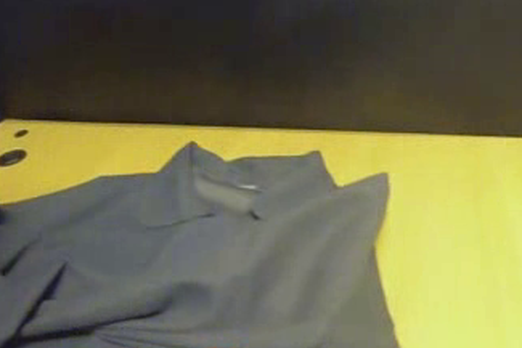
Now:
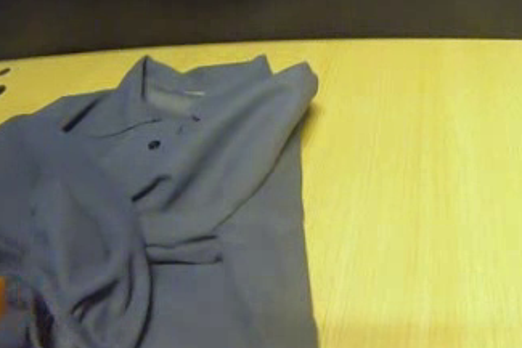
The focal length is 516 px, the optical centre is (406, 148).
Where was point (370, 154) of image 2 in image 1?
[443, 262]
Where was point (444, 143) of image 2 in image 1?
[511, 250]
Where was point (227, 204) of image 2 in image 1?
[322, 319]
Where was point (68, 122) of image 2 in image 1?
[108, 205]
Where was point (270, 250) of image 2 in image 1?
out of view
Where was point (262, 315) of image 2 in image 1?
out of view
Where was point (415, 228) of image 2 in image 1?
[502, 339]
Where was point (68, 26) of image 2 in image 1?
[97, 93]
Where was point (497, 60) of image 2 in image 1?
out of view
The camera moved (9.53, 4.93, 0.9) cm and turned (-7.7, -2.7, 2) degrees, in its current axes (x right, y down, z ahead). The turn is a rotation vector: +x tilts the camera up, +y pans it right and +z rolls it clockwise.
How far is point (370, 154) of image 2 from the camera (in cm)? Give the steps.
Same point in image 1: (443, 262)
Lens distortion: too large to triangulate
Estimated depth ≈ 48.0 cm
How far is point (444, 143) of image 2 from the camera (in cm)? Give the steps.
Same point in image 1: (511, 250)
Lens distortion: too large to triangulate
Estimated depth ≈ 49.5 cm
